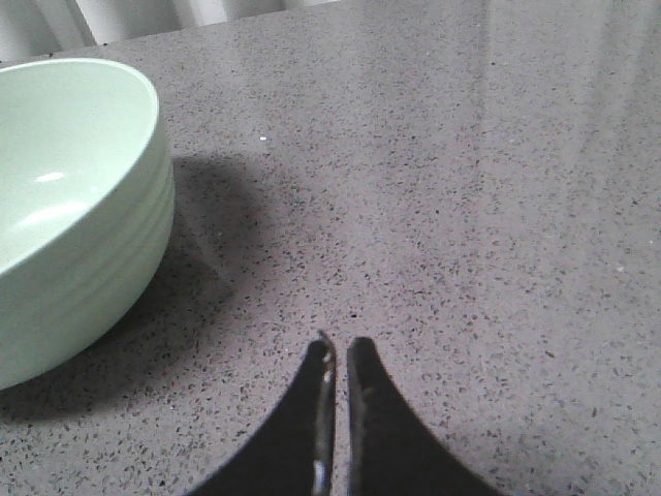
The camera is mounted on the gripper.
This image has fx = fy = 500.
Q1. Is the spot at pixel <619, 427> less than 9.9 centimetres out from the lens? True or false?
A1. False.

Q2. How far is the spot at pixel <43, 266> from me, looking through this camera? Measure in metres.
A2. It's 0.176 metres away.

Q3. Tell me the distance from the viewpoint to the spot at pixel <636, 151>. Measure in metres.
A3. Approximately 0.305 metres.

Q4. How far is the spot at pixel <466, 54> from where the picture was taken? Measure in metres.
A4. The spot at pixel <466, 54> sits about 0.425 metres away.

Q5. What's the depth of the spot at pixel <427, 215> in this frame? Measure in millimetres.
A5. Roughly 294 millimetres.

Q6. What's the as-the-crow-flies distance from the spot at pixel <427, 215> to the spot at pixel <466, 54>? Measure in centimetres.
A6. It's about 20.0 centimetres.

